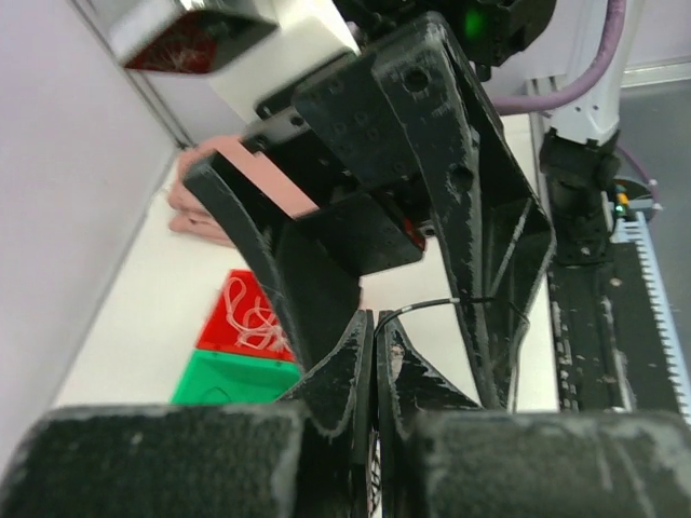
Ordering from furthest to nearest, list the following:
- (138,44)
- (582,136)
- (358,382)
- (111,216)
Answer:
1. (111,216)
2. (582,136)
3. (138,44)
4. (358,382)

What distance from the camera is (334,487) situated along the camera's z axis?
0.171 ft

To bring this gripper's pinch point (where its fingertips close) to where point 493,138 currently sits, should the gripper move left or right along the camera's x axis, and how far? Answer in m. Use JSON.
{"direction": "right", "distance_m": 0.040}

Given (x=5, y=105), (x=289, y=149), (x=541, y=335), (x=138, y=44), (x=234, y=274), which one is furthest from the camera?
(x=5, y=105)

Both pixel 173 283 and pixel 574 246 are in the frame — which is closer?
pixel 574 246

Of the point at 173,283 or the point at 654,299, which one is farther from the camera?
the point at 173,283

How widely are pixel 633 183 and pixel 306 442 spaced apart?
2.371 feet

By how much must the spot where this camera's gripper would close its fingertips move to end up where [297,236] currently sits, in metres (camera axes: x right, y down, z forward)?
(-0.031, -0.029, 0.061)

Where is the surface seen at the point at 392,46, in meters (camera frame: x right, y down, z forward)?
(0.014, -0.063, 0.138)

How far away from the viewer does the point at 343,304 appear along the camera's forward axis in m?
0.222

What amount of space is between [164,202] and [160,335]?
0.302m

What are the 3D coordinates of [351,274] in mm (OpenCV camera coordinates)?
(3, 8, 236)

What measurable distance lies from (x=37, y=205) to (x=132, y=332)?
239 millimetres

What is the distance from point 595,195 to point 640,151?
163 millimetres

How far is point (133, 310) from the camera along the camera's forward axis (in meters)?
0.779

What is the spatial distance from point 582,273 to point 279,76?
20.83 inches

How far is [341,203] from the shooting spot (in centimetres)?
20.0

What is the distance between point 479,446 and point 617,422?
0.033 feet

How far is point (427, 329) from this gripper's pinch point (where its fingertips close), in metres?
0.464

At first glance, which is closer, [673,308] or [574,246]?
[673,308]

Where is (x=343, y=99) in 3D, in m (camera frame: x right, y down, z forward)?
(0.000, -0.054, 0.159)

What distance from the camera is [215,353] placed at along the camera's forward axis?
581 millimetres

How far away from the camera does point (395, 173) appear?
0.180 metres

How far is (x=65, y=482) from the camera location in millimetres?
32

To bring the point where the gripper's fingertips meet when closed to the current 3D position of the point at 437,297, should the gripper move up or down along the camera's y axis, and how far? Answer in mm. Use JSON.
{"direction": "down", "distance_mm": 32}

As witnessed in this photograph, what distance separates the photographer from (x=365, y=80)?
15.2 centimetres

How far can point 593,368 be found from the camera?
505 mm
